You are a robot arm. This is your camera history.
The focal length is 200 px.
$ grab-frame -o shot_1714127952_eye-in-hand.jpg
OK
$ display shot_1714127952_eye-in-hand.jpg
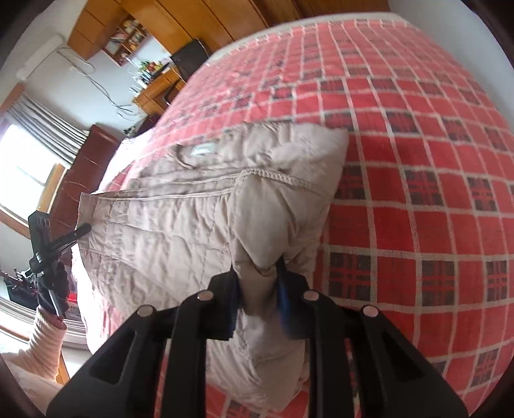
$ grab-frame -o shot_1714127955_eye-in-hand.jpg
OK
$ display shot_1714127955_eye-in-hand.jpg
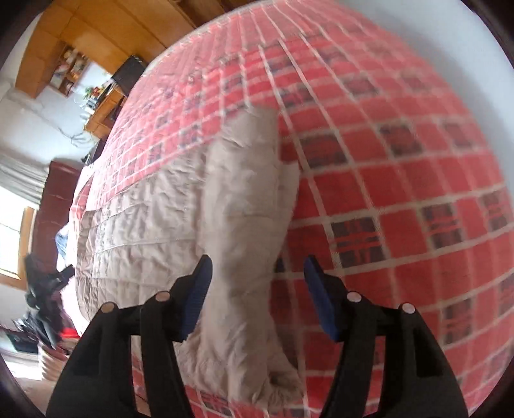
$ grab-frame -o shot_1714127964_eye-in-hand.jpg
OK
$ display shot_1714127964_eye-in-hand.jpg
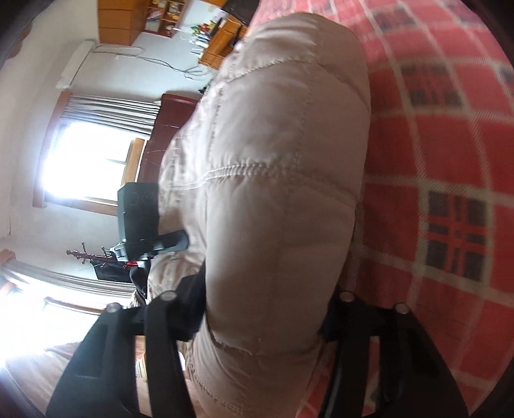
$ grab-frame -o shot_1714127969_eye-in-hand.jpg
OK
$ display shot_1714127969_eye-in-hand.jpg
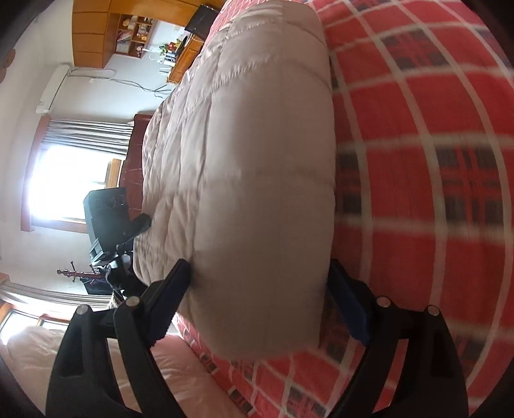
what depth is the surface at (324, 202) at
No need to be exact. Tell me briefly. 10 cm.
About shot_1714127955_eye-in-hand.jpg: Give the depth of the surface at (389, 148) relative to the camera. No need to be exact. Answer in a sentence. The camera is 16 cm from the surface at (389, 148).
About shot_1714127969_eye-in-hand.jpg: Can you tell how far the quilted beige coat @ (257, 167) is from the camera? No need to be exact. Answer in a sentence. The depth is 9 cm.
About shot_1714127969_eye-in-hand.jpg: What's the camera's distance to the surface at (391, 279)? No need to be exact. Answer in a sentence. It's roughly 8 cm from the lens.
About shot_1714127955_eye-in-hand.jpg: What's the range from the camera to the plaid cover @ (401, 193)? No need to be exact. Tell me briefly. 14 cm or so.
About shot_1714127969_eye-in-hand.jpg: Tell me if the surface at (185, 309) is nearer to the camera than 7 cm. no
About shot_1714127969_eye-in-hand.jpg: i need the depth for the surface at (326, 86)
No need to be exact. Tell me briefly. Looks like 10 cm.
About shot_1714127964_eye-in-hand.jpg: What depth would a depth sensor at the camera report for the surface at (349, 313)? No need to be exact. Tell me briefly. About 7 cm from the camera.
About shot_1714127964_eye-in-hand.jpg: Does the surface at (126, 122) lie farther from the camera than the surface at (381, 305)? yes
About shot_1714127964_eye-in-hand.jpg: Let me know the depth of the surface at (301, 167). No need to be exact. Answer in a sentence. I'd say 7 cm.
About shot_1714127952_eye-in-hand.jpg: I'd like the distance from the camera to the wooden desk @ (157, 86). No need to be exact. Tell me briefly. Looks like 206 cm.
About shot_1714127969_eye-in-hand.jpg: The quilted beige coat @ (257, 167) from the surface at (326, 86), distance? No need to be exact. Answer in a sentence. It comes to 7 cm.
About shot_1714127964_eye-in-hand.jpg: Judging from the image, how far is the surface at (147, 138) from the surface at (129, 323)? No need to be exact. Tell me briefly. Close to 288 cm.
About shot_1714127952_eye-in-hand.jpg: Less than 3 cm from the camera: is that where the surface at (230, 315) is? no
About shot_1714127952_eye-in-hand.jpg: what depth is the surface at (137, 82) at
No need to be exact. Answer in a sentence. I'd estimate 215 cm.
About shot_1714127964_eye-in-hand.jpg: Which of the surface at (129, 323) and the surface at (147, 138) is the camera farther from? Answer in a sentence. My answer is the surface at (147, 138).
